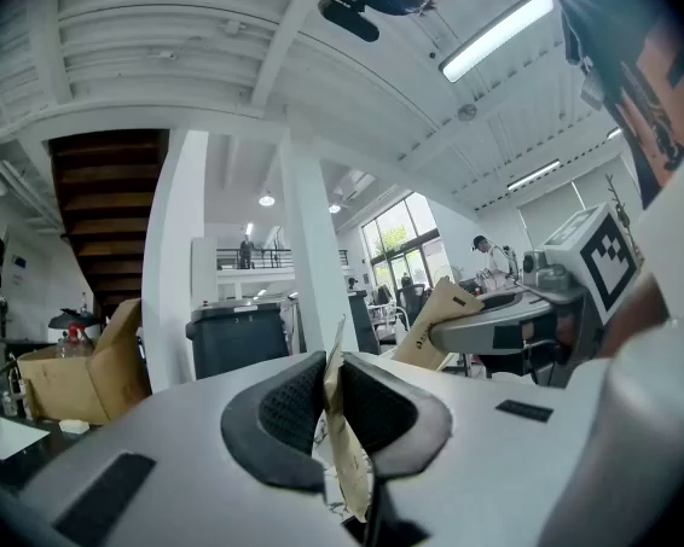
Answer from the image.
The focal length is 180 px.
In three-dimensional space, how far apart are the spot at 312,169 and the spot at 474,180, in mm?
Around 3446 millimetres, point to point.
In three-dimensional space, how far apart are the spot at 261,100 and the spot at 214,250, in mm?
Around 1544 millimetres, point to point.
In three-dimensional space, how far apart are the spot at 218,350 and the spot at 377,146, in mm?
Around 2466 millimetres, point to point.
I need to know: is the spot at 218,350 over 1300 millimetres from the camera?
no
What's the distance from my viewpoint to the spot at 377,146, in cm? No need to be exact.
It's roughly 189 centimetres from the lens.
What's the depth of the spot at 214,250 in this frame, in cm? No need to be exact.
The depth is 173 centimetres.
